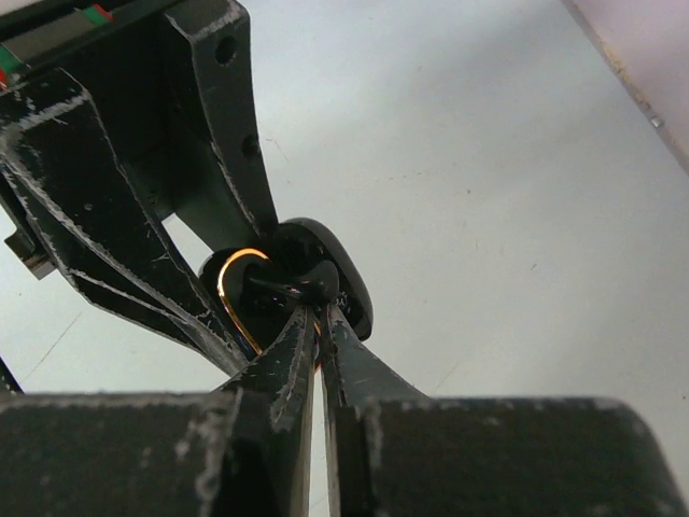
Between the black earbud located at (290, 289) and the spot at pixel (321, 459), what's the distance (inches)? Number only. 2.7
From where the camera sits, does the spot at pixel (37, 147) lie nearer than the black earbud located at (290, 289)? yes
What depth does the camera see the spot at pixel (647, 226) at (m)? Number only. 0.541
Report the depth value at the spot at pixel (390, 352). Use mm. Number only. 451
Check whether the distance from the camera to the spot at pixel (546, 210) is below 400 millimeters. no
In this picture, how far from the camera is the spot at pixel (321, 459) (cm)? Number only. 8.0
